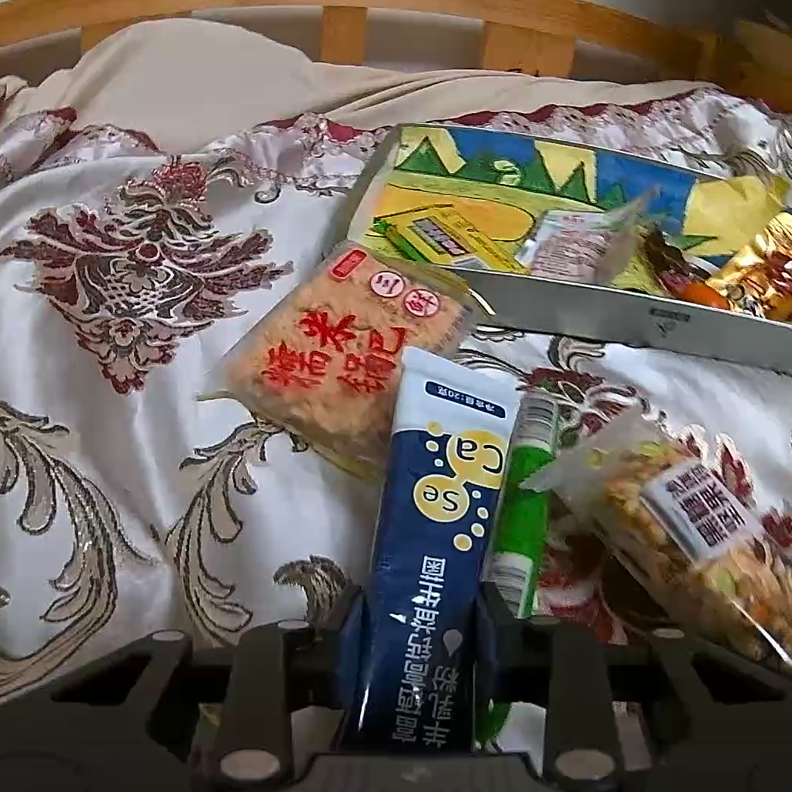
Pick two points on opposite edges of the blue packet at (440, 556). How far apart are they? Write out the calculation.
Physical size ≈ 2.9 cm
Edges: (373, 545), (482, 563)
Size in the image = √((482 − 373)² + (563 − 545)²) = 110 px
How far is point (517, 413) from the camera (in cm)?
18.3
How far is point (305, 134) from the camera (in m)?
0.401
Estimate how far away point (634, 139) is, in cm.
48.4
